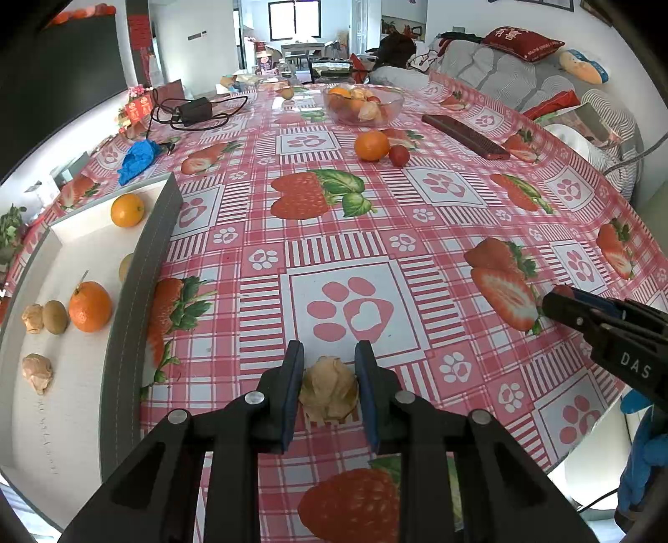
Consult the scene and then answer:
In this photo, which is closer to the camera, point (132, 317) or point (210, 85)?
point (132, 317)

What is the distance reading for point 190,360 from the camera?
0.12 meters

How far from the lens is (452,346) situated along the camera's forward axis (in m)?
0.13

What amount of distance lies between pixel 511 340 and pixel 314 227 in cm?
15.7

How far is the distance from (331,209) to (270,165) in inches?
4.10

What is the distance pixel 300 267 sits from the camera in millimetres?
162

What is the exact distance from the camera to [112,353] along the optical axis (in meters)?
0.09

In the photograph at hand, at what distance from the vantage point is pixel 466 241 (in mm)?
178

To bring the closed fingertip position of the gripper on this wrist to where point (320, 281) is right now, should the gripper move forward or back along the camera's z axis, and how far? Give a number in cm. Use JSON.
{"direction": "forward", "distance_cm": 2.5}

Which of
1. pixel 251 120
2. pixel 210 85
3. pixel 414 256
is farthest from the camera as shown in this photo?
pixel 210 85

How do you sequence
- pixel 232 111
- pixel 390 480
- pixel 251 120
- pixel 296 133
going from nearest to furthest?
pixel 390 480 < pixel 296 133 < pixel 251 120 < pixel 232 111

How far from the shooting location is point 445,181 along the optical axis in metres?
0.23

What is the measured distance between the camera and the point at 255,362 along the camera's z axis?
12.4 centimetres

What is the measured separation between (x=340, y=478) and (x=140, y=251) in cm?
17.1

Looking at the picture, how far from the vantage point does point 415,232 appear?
0.18m

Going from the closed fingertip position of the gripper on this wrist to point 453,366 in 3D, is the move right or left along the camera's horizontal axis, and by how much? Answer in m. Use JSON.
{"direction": "right", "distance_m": 0.068}

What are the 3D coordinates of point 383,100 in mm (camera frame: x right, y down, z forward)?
(91, -304, 336)

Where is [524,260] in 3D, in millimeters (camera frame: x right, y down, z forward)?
(165, -21, 168)

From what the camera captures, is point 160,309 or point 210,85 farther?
point 210,85

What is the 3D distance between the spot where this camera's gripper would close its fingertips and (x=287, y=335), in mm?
23

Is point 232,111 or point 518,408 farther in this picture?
point 232,111

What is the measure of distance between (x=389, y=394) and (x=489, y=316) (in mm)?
99

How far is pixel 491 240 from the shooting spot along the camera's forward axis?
0.18 meters

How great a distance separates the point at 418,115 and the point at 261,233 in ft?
1.38

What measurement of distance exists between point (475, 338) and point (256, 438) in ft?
0.41

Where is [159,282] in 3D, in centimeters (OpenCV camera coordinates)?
(-12.1, -0.2, 15.6)

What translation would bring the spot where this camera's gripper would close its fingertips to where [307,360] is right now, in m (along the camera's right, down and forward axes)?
(-0.010, 0.003, -0.005)
